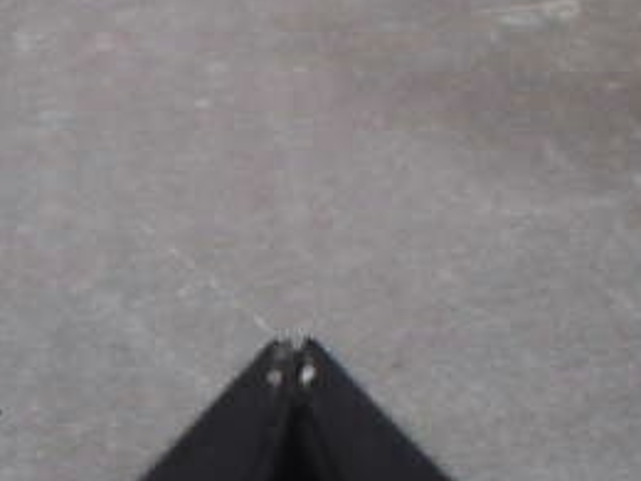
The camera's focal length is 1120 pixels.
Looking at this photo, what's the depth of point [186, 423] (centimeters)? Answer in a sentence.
Seen from the camera, point [186, 423] lies at a depth of 27.5 centimetres.
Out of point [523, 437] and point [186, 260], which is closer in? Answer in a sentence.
Of point [186, 260] and point [523, 437], the one nearer the lens is point [523, 437].
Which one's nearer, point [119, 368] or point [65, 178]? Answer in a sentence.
Between point [119, 368] and point [65, 178], the lens is nearest to point [119, 368].
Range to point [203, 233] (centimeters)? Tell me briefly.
Point [203, 233] lies at roughly 33.0 centimetres from the camera.
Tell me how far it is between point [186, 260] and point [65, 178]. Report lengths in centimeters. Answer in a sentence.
Measured point to point, point [186, 260] and point [65, 178] are 5.8 centimetres apart.
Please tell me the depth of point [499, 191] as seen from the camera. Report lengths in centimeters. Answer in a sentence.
The distance from the camera to point [499, 191] comes out to 34.1 centimetres.
